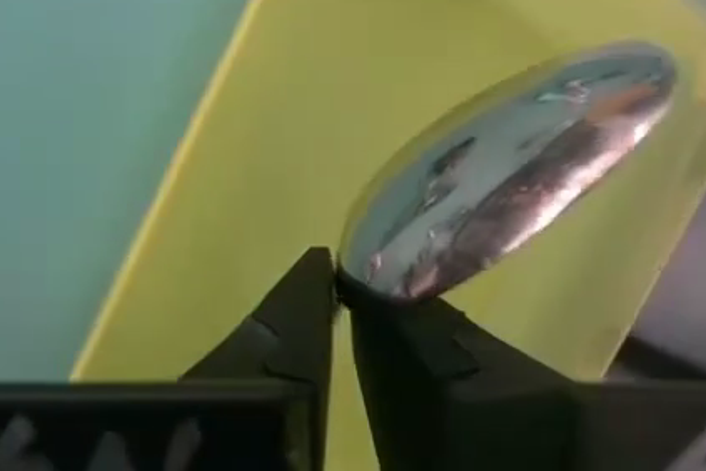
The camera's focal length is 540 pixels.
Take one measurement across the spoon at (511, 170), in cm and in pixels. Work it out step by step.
Actual size ≈ 2.3 cm
Opposite edges: (464, 104), (549, 223)
Apparent size = √((549 - 464)² + (223 - 104)²) = 146 px
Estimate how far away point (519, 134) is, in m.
0.075
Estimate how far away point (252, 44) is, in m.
0.209
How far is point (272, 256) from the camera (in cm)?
23.1
